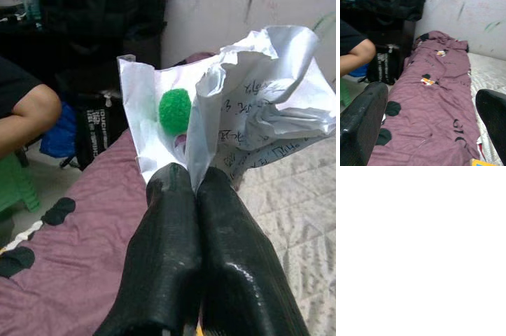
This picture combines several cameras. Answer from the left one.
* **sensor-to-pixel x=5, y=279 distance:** 48.1 cm
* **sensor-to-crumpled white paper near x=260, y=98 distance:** 10.3 cm
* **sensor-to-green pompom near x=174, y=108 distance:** 11.9 cm
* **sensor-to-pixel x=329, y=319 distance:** 43.7 cm
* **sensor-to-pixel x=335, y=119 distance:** 10.8 cm
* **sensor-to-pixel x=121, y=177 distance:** 70.9 cm
